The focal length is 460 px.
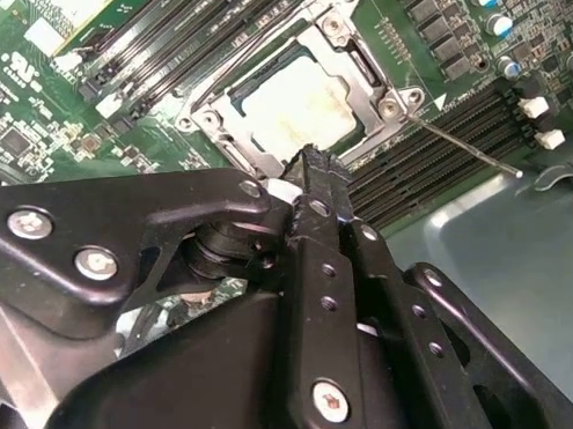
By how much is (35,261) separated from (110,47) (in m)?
0.16

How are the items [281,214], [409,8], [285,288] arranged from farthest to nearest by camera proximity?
[409,8]
[281,214]
[285,288]

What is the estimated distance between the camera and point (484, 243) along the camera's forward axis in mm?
219

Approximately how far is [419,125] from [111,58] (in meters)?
0.14

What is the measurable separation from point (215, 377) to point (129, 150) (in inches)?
7.22

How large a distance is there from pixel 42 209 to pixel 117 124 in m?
0.14

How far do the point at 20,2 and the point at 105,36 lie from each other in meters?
0.04

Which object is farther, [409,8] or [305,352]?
[409,8]

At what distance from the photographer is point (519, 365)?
0.10 meters

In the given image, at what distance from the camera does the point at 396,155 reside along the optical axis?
227mm

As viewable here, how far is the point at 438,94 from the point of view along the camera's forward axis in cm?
21.3

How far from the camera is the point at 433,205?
246 millimetres

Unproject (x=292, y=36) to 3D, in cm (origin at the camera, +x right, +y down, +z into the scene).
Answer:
(0.2, -7.6, 19.4)

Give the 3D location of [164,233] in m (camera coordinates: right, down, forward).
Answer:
(-0.024, 0.004, 0.090)

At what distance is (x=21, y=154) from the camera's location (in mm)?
227

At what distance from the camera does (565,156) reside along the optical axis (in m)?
0.22

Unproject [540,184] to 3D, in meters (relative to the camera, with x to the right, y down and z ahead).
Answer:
(0.120, -0.014, 0.217)

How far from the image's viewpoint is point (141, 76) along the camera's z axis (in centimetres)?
20.3

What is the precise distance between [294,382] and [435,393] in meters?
0.03

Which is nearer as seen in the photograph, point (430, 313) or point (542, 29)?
point (430, 313)

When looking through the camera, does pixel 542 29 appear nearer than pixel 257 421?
No

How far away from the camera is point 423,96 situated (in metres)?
0.21

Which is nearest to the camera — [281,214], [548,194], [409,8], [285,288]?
[285,288]
